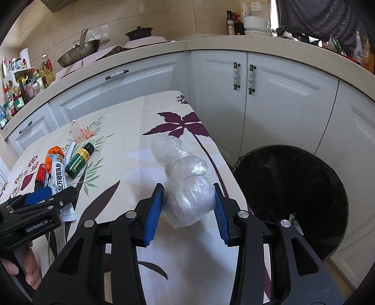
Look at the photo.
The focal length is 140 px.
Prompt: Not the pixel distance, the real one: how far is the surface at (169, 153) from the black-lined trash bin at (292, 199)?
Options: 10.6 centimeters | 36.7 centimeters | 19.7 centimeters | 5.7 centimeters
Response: 36.7 centimeters

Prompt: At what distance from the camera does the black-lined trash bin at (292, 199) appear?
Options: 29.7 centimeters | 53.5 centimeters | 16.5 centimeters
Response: 29.7 centimeters

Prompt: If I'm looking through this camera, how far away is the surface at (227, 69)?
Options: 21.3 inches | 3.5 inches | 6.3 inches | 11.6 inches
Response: 21.3 inches

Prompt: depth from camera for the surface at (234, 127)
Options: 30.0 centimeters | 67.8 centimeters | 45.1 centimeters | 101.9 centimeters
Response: 67.8 centimeters

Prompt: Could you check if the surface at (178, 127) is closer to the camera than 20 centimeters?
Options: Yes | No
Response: No

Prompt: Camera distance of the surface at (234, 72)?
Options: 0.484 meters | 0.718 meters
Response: 0.484 meters

